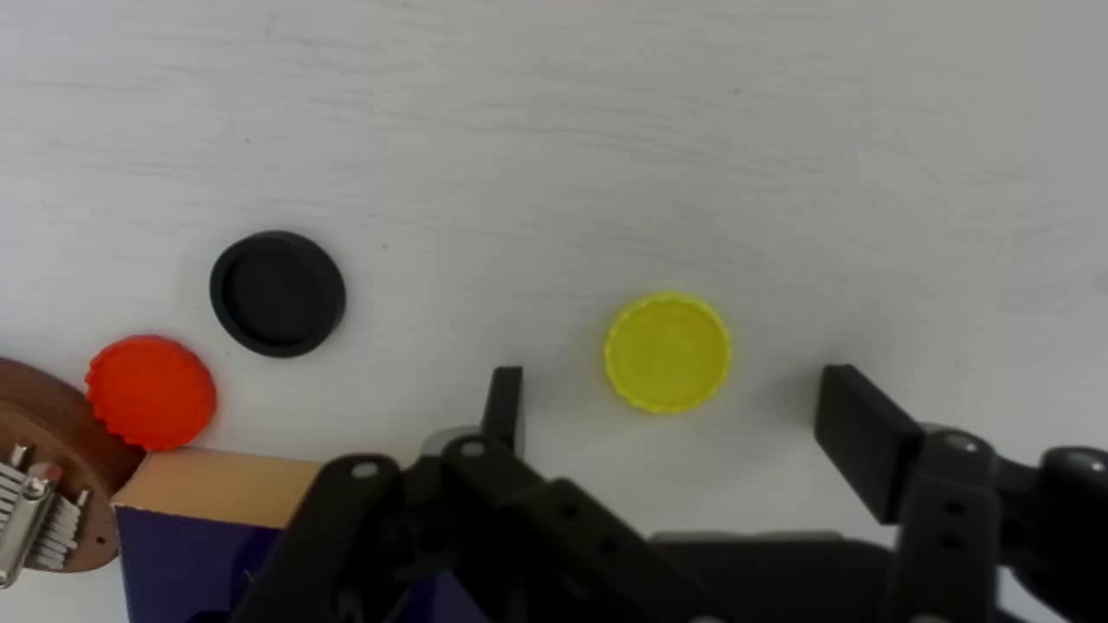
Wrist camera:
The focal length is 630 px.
Is the red disc near (151, 393) on the right-hand or left-hand side of the yellow disc near (666, 352) in this picture? Answer: Left
To bring the yellow disc near (666, 352) to the black disc near (277, 294), is the motion to the right or to the left in the image? Answer: Left
Does the black disc near (277, 294) measure less than 8.2 cm in width? Answer: Yes
